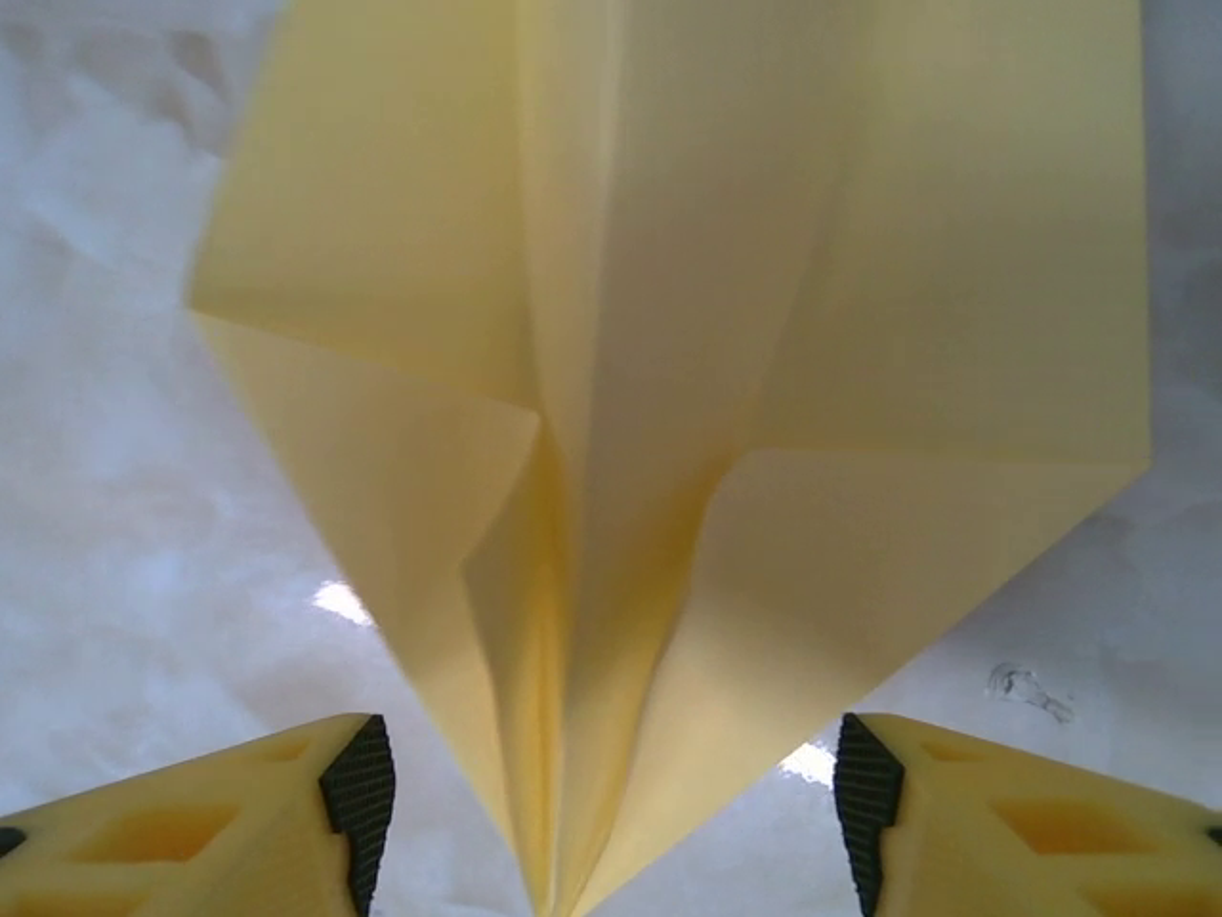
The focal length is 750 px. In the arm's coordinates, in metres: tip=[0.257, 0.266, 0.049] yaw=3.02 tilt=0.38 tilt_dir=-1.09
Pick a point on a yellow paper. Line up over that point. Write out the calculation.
Yellow paper: pixel (676, 344)
Going straight down, the gripper lands at: (658, 652)
Error right in the image ≈ 0.002 m
Error up in the image ≈ 0.051 m
Image right, in the arm's axes = (cos(yaw), sin(yaw)) = (cos(3.02), sin(3.02)) = (-0.993, 0.121)
Image up, in the arm's axes = (-sin(yaw), cos(yaw)) = (-0.121, -0.993)
Move = error right · image right + error up · image up = 0.002 · (-0.993, 0.121) + 0.051 · (-0.121, -0.993) = (-0.008, -0.050) m
New position = tip + move = (0.257, 0.266) + (-0.008, -0.050) = (0.249, 0.216) m
Length of the move = √((-0.008)² + (-0.050)²) = 0.051 m
Lined up before the move (within 0.02 m)? 0.051 ≥ 0.02, so no
